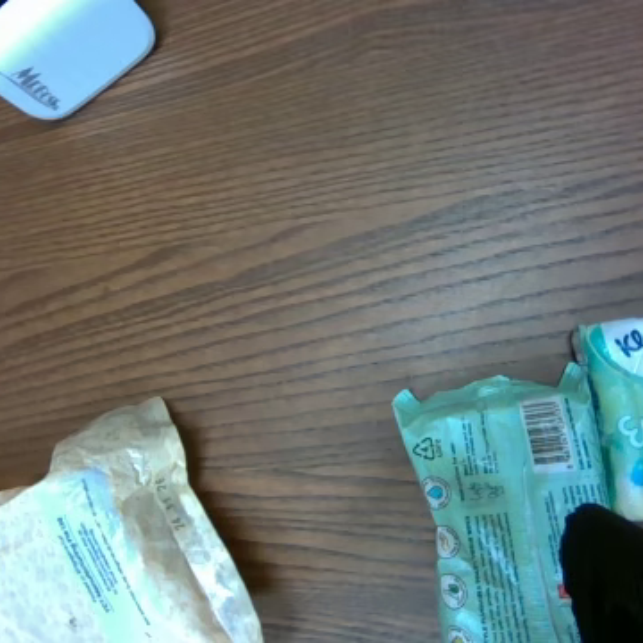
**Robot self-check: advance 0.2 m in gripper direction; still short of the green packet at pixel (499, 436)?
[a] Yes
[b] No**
b

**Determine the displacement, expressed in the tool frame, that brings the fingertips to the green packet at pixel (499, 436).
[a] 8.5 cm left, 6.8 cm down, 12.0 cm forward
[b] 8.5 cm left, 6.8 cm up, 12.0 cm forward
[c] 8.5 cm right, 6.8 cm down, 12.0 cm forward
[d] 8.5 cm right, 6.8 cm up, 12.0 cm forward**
c

